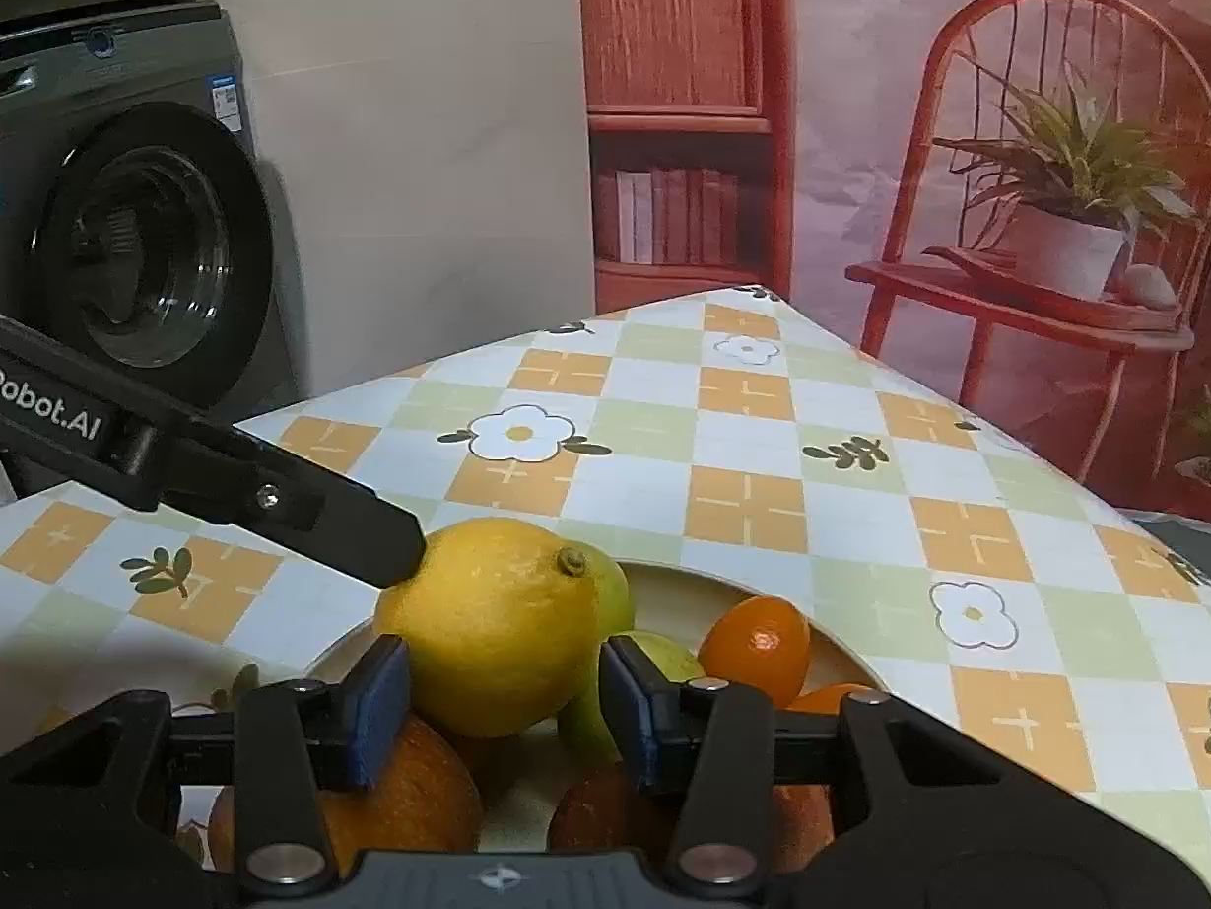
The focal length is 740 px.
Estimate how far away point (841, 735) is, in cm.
8.5
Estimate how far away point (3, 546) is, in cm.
32.6
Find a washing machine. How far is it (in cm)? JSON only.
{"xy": [112, 223], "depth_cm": 98.4}
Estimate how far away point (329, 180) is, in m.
1.15
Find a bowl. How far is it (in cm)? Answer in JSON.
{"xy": [677, 601], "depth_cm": 24.2}
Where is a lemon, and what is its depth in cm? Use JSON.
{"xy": [496, 619], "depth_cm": 14.6}
